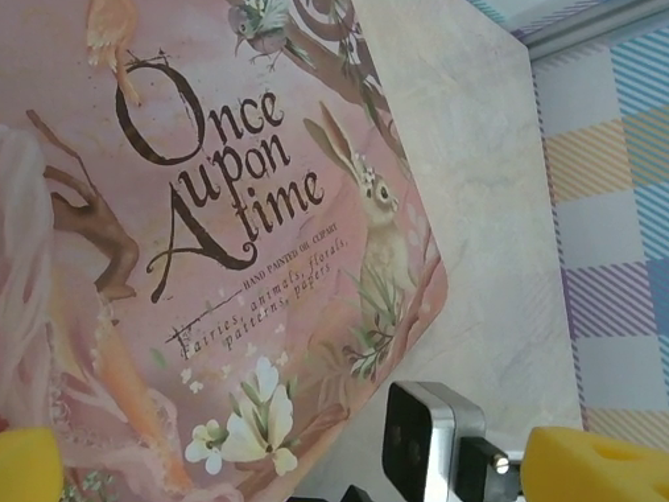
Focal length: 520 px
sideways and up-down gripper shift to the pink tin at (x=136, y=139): 0.037 m left, 0.044 m up
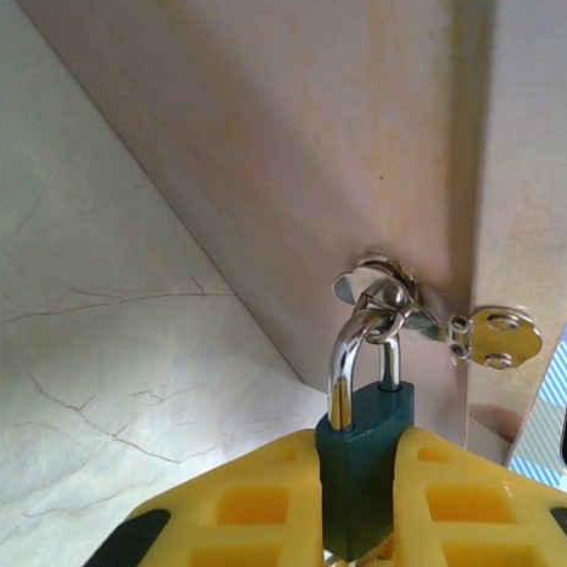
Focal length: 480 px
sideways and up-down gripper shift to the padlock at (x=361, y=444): 0.000 m right, 0.012 m up
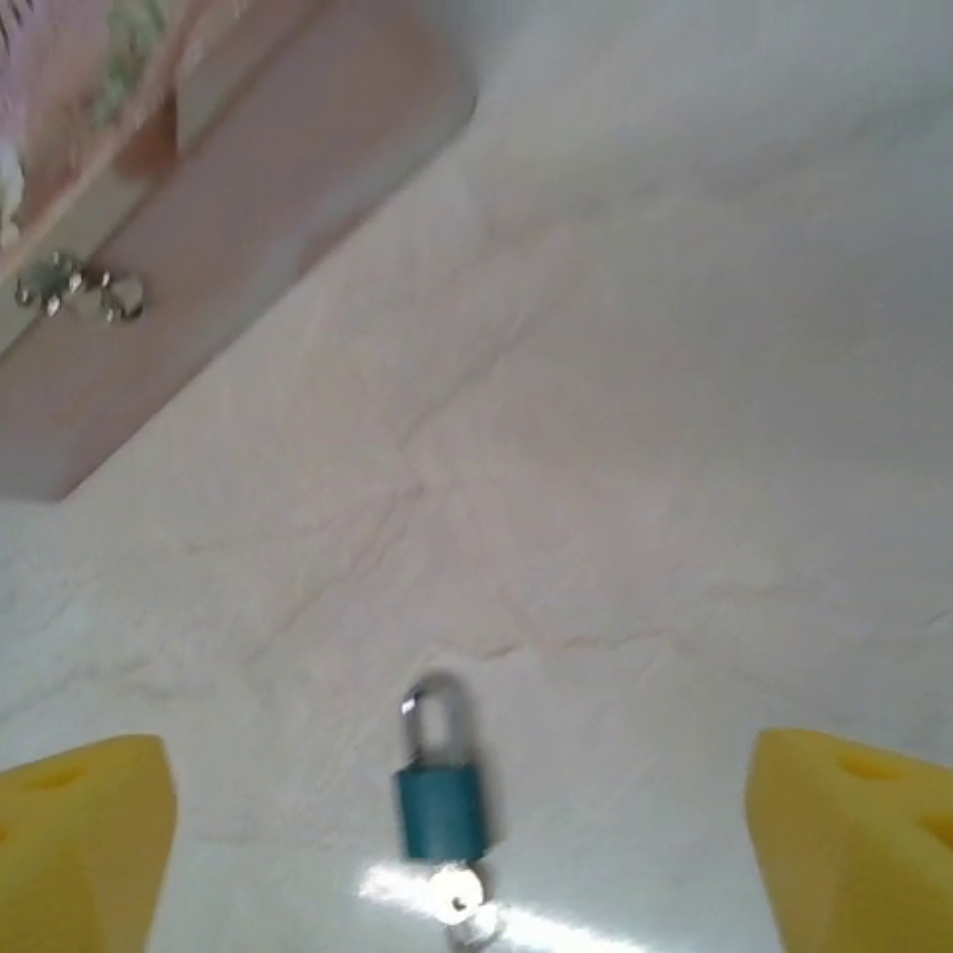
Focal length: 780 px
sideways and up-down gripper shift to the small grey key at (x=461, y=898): 0.003 m right, 0.127 m down
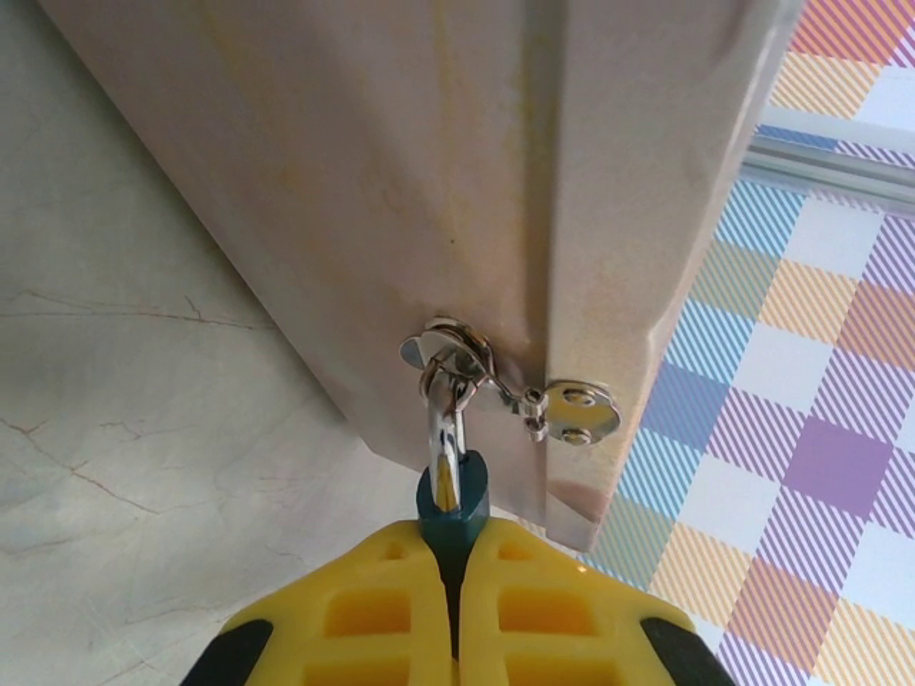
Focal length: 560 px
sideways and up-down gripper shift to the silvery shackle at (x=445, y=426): 0.001 m left, 0.021 m up
